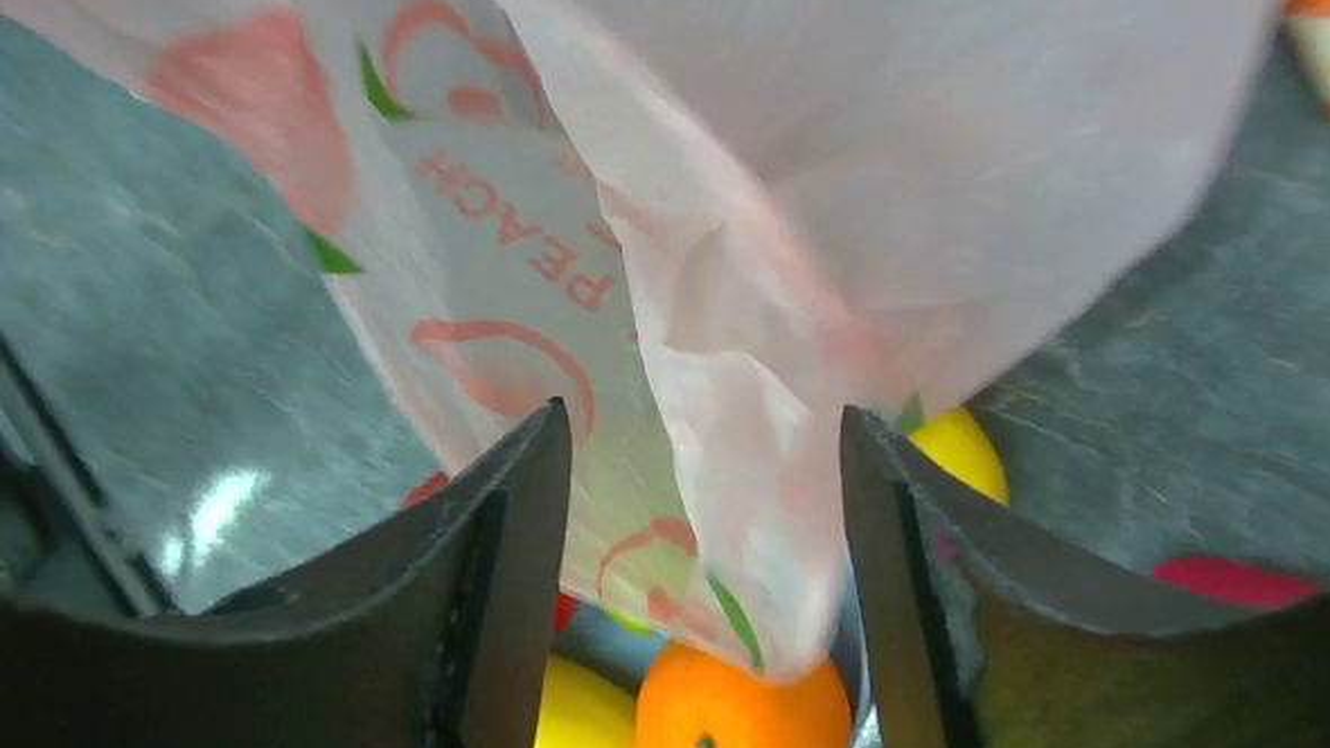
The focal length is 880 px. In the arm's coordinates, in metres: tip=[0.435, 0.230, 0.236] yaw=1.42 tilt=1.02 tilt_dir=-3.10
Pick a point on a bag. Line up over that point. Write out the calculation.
Bag: pixel (708, 104)
Going straight down, the gripper lands at: (812, 425)
Gap right in the image ≈ -0.033 m
Gap up in the image ≈ 0.098 m
Image right, in the arm's axes = (cos(yaw), sin(yaw)) = (cos(1.42), sin(1.42)) = (0.150, 0.989)
Image up, in the arm's axes = (-sin(yaw), cos(yaw)) = (-0.989, 0.150)
Move = gap right × image right + gap up × image up = -0.033 × (0.150, 0.989) + 0.098 × (-0.989, 0.150) = (-0.102, -0.018) m
Goal = tip + move = (0.435, 0.230) + (-0.102, -0.018) = (0.333, 0.212) m
Length of the move = √((-0.102)² + (-0.018)²) = 0.104 m
Lined up before moving (within 0.02 m)? 0.104 ≥ 0.02, so no
